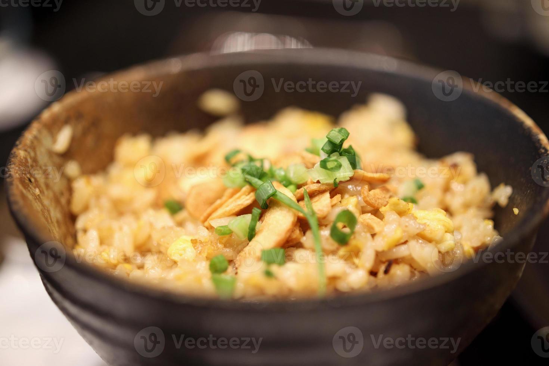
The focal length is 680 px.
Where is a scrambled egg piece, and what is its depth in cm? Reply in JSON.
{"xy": [434, 224], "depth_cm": 15.5}
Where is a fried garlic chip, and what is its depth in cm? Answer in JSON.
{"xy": [270, 228], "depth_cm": 14.9}
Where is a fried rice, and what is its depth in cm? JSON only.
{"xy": [201, 209], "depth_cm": 17.5}
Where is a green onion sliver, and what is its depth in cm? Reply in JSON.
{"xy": [346, 222], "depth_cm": 14.7}
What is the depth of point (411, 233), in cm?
15.0
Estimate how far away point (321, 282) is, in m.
0.134
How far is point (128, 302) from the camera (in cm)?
12.5
